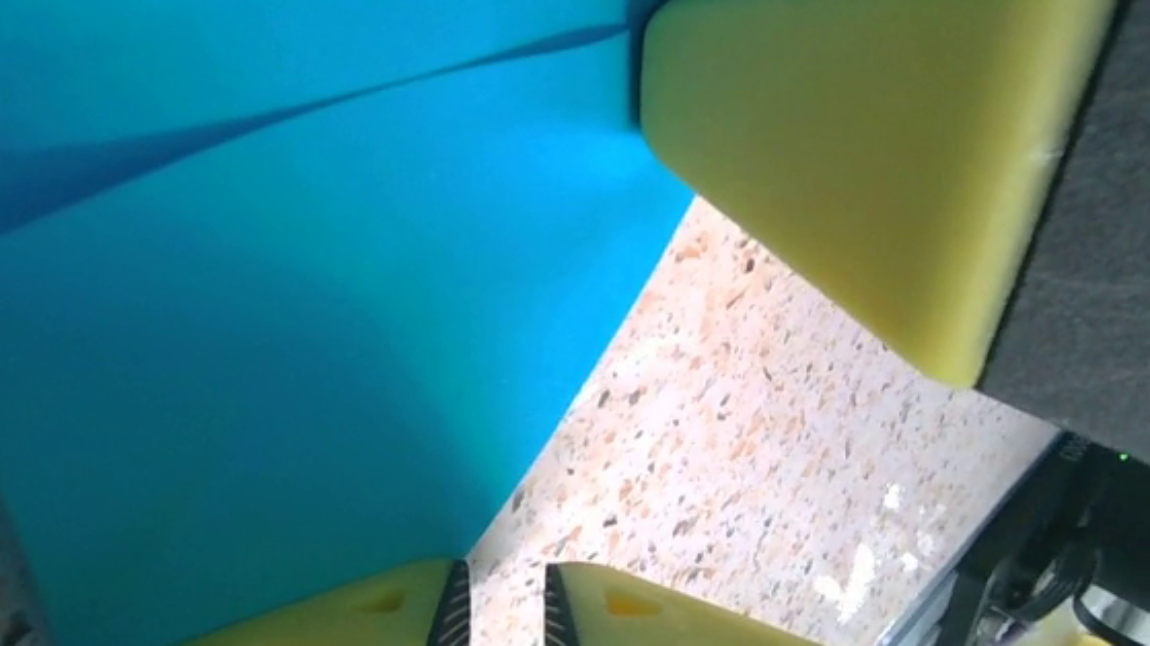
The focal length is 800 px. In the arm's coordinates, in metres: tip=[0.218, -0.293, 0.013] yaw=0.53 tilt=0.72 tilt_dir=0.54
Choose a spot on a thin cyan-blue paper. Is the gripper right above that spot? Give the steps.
Thin cyan-blue paper: pixel (266, 375)
Going straight down, the gripper lands at: (475, 574)
Gap right in the picture ≈ -0.023 m
Gap up in the picture ≈ 0.038 m
Picture right, in the arm's axes = (cos(yaw), sin(yaw)) = (cos(0.53), sin(0.53)) = (0.863, 0.506)
Picture up, in the arm's axes = (-sin(yaw), cos(yaw)) = (-0.506, 0.863)
Move = gap right * picture right + gap up * picture up = -0.023 * (0.863, 0.506) + 0.038 * (-0.506, 0.863) = (-0.039, 0.021) m
New position = tip + move = (0.218, -0.293) + (-0.039, 0.021) = (0.179, -0.272) m
Distance to move = sqrt((-0.039)^2 + 0.021^2) = 0.044 m
Lined up (within 0.02 m)? 0.044 >= 0.02, so no
